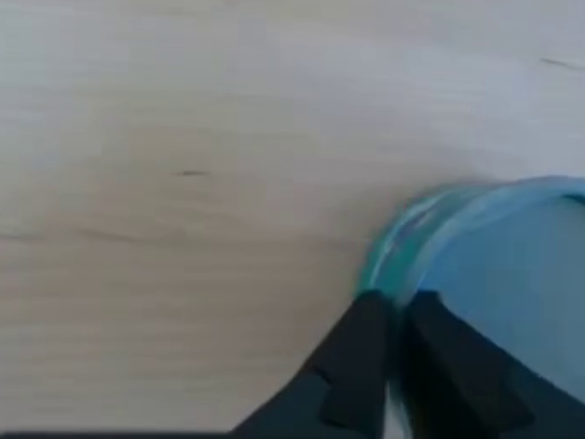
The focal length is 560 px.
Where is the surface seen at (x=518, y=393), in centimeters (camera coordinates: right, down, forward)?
(2.6, 2.0, 6.2)

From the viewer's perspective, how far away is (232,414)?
127mm

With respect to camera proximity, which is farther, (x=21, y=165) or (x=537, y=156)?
(x=537, y=156)

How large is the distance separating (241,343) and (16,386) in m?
0.04

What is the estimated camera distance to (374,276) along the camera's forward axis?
0.12 m

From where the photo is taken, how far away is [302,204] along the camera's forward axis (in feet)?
0.42

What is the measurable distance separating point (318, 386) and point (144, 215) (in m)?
0.07

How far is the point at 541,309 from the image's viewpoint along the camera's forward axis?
0.12 meters

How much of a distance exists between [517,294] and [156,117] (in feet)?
0.28

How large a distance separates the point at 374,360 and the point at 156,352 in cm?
6.6

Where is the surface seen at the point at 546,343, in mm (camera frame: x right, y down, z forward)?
(56, 27, 117)

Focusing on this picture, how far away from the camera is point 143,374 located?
12.3 cm

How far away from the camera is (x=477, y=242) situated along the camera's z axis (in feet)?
0.37

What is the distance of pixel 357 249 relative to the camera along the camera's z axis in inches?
5.14

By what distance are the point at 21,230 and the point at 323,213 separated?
0.06m

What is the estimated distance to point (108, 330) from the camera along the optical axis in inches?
4.75

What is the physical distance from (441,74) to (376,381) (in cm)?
9.0

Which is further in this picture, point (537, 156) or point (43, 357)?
point (537, 156)

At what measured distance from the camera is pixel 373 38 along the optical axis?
12.8cm

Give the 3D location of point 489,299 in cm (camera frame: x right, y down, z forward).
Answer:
(4.1, 1.7, 11.3)
